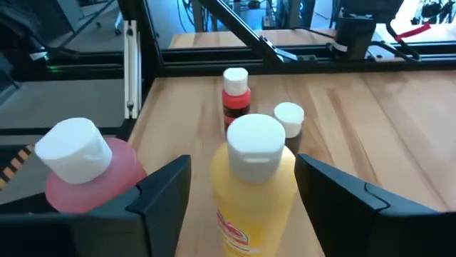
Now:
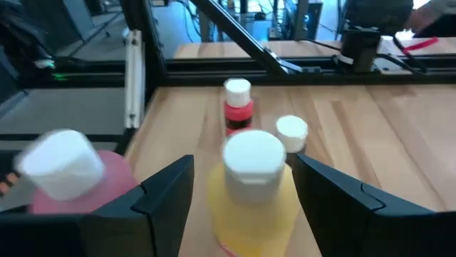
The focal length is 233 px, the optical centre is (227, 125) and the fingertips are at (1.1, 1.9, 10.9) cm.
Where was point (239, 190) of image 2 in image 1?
[243, 168]
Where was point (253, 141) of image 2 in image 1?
[255, 124]
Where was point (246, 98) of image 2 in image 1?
[244, 86]
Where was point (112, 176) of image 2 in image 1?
[121, 162]
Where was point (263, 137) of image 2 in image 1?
[265, 120]
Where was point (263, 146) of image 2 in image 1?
[265, 129]
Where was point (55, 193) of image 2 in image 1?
[68, 176]
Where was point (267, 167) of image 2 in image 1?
[269, 147]
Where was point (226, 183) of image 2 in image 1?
[230, 163]
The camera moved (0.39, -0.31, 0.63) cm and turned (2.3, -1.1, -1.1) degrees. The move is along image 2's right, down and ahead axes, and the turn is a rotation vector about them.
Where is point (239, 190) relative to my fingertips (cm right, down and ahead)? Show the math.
In image 1: (243, 168)
Lens distortion: small
With the camera's turn undone = (243, 168) rotated by (-2.3, 1.1, 1.1) degrees = (247, 178)
Shift in y = 178 - 190 = -12 px
Pixels from centre = 178 - 125 = 53 px
Depth = (focal length * move down - pixels from centre * move ahead) / shift = (233 * (-0.31) - 53 * 0.63) / (-12) = (-72.23 - 33.39) / (-12) = -105.62 / (-12) = 8.8 cm
Right of the camera = (x - centre x) * depth / focal length = (239 - 227) * 8.8 / 233 = 0.5 cm
Down from the camera = (y - centre y) * depth / focal length = (190 - 125) * 8.8 / 233 = 2.5 cm
Offset = (right, down, depth) - fingertips = (0.5, 2.5, 8.8) - (1.1, 1.9, 10.9) = (-0.6, 0.6, -2.1) cm
Between the fingers? yes
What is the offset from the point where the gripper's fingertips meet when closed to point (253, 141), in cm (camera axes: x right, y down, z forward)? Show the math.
In image 1: (255, 124)
Lens distortion: small
With the camera's turn undone = (255, 124) rotated by (-2.3, 1.1, 1.1) degrees = (259, 134)
Shift in y = 134 - 141 = -7 px, too small to triangulate
Depth by eye: about 10.3 cm
Right of the camera = (x - centre x) * depth / focal length = (253 - 227) * 10.3 / 233 = 1.1 cm
Down from the camera = (y - centre y) * depth / focal length = (141 - 125) * 10.3 / 233 = 0.7 cm
Offset = (right, down, depth) - fingertips = (1.1, 0.7, 10.3) - (1.1, 1.9, 10.9) = (0.0, -1.2, -0.6) cm
Between the fingers? maybe
